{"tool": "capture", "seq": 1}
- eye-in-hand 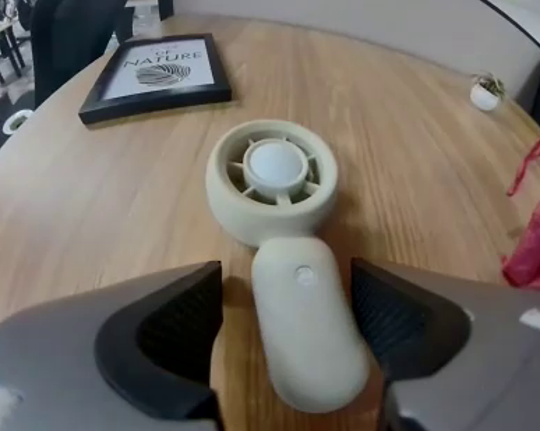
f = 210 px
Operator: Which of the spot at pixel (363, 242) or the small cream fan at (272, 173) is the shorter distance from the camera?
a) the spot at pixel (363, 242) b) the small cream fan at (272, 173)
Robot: b)
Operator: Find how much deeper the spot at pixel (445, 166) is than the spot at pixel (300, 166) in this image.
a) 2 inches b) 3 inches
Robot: b)
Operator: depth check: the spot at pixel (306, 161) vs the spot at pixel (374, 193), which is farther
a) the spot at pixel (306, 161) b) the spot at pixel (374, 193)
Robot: b)
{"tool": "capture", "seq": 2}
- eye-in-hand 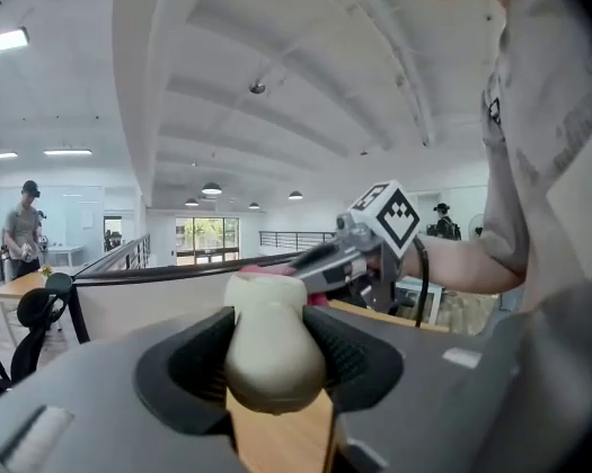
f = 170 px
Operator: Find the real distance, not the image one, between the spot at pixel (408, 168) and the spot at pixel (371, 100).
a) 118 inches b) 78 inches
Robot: a)
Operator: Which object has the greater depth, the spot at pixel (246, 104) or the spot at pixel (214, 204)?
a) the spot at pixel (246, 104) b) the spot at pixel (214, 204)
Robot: b)
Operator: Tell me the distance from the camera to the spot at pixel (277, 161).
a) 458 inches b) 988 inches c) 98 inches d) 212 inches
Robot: d)
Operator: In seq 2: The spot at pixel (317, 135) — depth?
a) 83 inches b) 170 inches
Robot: b)
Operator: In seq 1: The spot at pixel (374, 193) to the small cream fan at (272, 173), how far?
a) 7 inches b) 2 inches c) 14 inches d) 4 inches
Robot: d)
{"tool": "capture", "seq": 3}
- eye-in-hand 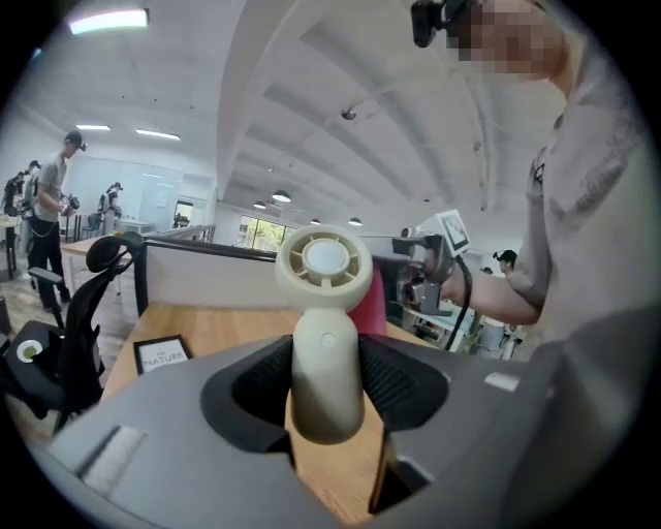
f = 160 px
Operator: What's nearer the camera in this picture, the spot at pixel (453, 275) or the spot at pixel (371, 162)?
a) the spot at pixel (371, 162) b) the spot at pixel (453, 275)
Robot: b)
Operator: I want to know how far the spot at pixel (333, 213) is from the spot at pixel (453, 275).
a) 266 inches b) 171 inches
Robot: a)
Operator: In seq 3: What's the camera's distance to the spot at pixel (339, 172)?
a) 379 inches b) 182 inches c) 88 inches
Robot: b)
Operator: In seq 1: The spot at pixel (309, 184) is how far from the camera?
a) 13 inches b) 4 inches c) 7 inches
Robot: b)
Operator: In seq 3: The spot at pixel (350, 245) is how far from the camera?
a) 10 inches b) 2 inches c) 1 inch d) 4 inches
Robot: d)
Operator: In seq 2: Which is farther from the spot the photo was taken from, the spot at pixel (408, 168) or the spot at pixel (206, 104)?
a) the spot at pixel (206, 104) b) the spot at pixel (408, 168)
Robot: b)
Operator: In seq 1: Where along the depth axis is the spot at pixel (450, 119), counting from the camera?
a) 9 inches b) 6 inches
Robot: a)
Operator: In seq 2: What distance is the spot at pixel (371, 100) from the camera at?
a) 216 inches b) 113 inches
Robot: b)
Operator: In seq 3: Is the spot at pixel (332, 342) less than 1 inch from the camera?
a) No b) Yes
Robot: a)
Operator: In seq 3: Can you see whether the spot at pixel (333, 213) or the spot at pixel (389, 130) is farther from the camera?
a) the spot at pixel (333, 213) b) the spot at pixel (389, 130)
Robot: a)
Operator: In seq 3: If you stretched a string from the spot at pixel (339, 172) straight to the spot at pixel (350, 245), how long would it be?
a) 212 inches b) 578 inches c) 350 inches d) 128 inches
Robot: a)
